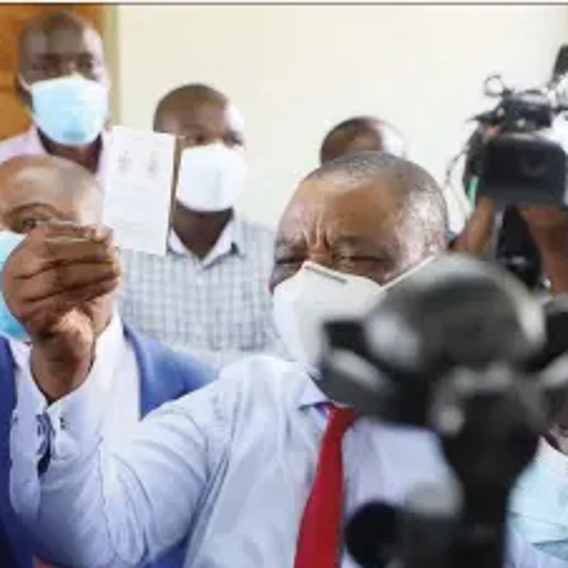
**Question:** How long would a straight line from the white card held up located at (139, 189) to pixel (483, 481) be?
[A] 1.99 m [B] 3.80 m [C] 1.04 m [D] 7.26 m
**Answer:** C

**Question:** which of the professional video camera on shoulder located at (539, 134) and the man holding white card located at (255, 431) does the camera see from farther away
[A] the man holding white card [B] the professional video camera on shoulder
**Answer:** B

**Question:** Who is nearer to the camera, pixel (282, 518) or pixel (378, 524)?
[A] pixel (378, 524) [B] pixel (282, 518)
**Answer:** A

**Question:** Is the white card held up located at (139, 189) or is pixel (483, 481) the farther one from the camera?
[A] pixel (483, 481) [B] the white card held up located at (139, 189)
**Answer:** B

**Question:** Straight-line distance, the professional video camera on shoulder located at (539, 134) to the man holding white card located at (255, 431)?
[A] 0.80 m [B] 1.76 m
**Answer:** A

